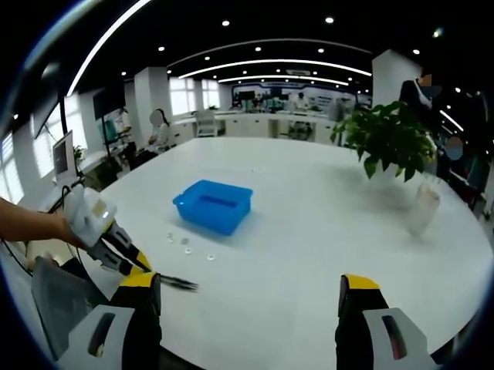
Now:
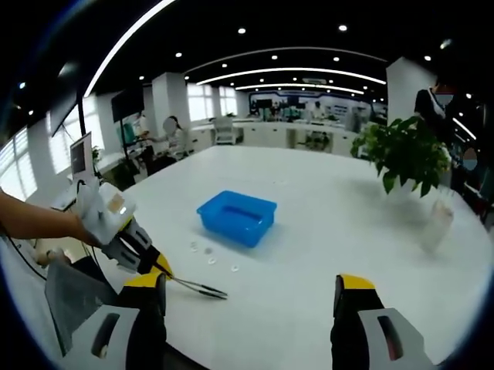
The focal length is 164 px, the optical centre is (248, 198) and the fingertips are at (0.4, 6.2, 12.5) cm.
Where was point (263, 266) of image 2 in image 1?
[239, 253]
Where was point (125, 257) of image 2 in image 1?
[108, 258]
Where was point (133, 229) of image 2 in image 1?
[114, 230]
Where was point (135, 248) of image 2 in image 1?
[117, 248]
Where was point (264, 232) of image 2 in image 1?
[240, 219]
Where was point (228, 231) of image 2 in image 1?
[205, 220]
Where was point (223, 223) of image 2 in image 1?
[200, 212]
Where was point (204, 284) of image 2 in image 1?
[177, 277]
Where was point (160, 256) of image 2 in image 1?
[139, 253]
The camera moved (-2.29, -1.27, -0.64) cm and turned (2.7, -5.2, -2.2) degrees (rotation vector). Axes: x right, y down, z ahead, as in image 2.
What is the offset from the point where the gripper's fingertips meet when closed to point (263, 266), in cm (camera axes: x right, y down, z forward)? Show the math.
In image 1: (239, 253)
Lens distortion: too large to triangulate
Depth: about 29.9 cm
Right of the camera: about 2.9 cm
Down from the camera: about 13.2 cm
From the fingertips = (right, down, depth) - fingertips = (2.9, 13.2, 29.9) - (0.4, 6.2, 12.5) = (2.5, 7.0, 17.4) cm
Would the fingertips close on that exact spot? no
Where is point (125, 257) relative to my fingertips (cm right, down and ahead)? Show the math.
In image 1: (108, 258)
Lens distortion: too large to triangulate
Depth: about 17.8 cm
Right of the camera: about -18.1 cm
Down from the camera: about 8.7 cm
From the fingertips = (right, down, depth) - fingertips = (-18.1, 8.7, 17.8) - (0.4, 6.2, 12.5) = (-18.5, 2.5, 5.3) cm
Would the fingertips close on that exact spot? no
